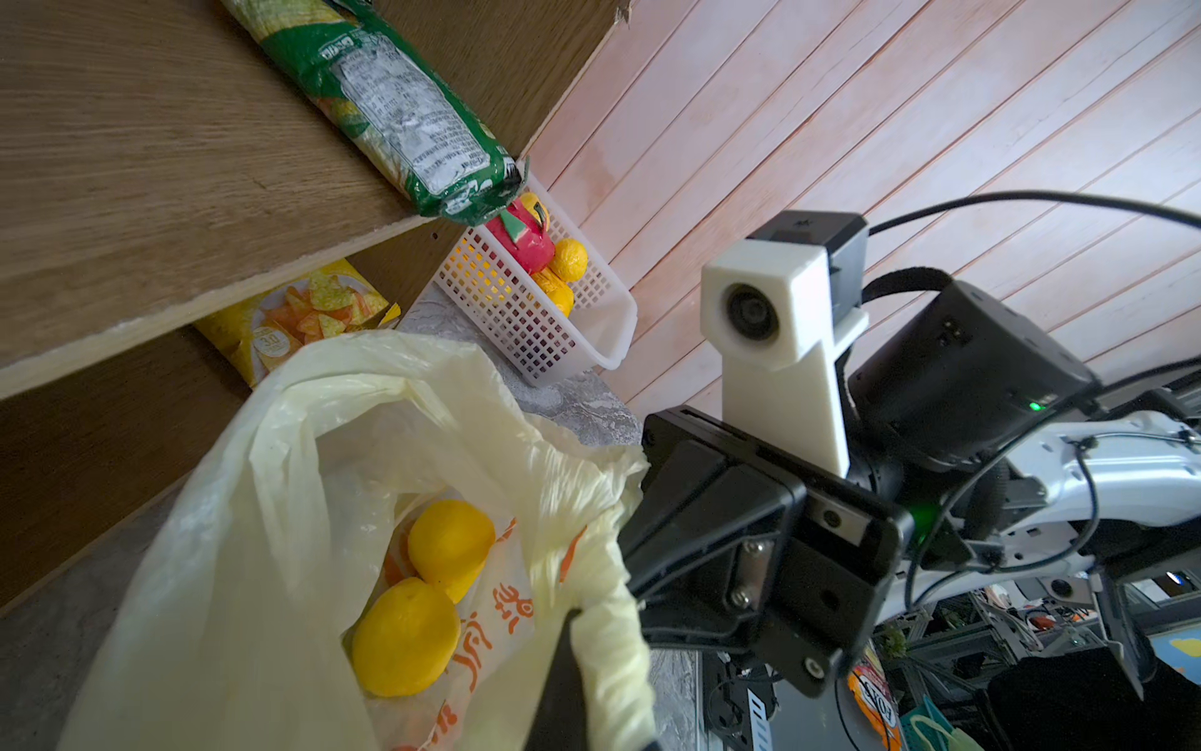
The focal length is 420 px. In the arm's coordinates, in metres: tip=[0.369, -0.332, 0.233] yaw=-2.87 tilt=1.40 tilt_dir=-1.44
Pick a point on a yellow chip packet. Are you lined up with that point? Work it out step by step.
Yellow chip packet: at (299, 326)
Spot straight below the gripper: (474, 689)
Error right in the image ≈ -0.114 m
Error up in the image ≈ 0.206 m
Image right, in the arm's axes = (cos(yaw), sin(yaw)) = (cos(-2.87), sin(-2.87)) = (-0.963, -0.268)
Image up, in the arm's axes = (-sin(yaw), cos(yaw)) = (0.268, -0.963)
Move = error right × image right + error up × image up = -0.114 × (-0.963, -0.268) + 0.206 × (0.268, -0.963) = (0.165, -0.168) m
New position = tip + move = (0.369, -0.332) + (0.165, -0.168) = (0.534, -0.500) m
Distance to move = √(0.165² + (-0.168)²) = 0.235 m
Lined up (within 0.02 m)? 0.235 ≥ 0.02, so no
